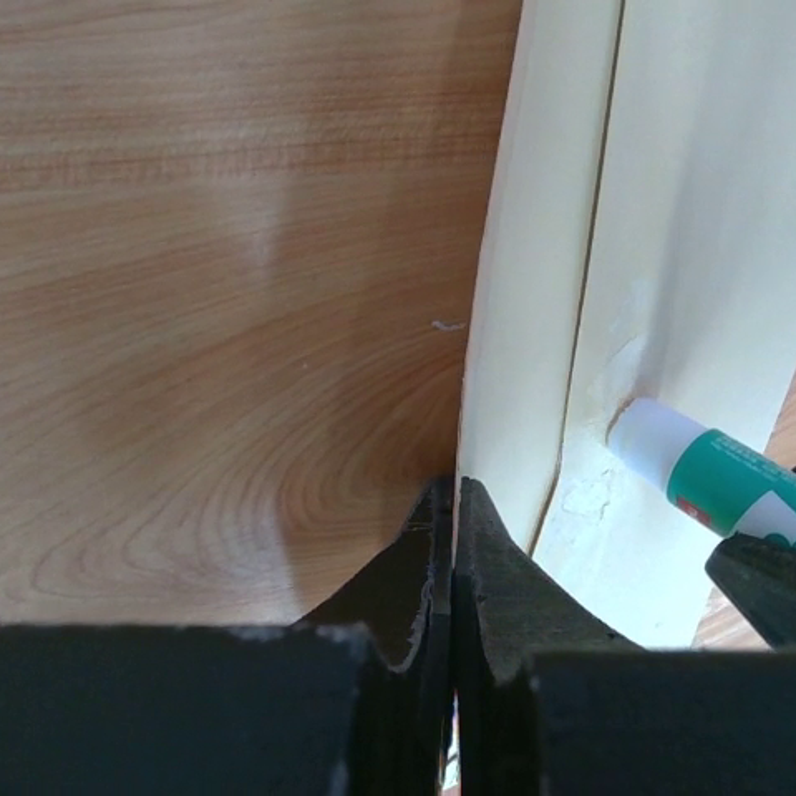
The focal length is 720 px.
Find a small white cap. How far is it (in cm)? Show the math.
Position in the image: (654, 431)
Edge pixels: (631, 468), (672, 409)
Apparent size = √((672 − 631)² + (468 − 409)²) = 72 px
Real size ≈ 1.6 cm
Depth = focal length × real size ÷ apparent size = 720 × 1.6 ÷ 72 = 16.0 cm
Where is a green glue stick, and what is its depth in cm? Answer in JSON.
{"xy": [752, 498], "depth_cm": 14.2}
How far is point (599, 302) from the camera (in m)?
0.15
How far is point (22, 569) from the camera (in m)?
0.11
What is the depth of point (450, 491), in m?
0.13
